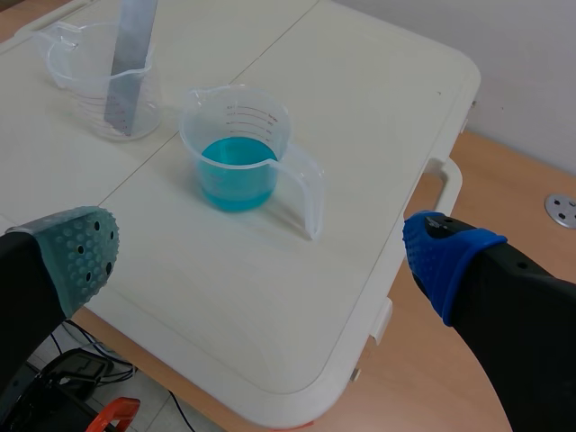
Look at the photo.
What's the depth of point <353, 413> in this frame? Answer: Depth: 450 millimetres.
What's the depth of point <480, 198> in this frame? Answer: Depth: 689 millimetres.
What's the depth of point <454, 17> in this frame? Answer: Depth: 614 millimetres.
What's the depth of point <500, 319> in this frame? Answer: Depth: 76 millimetres.
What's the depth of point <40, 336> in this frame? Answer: Depth: 84 millimetres.
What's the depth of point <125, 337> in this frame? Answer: Depth: 281 millimetres.
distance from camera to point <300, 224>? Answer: I'd estimate 347 millimetres.
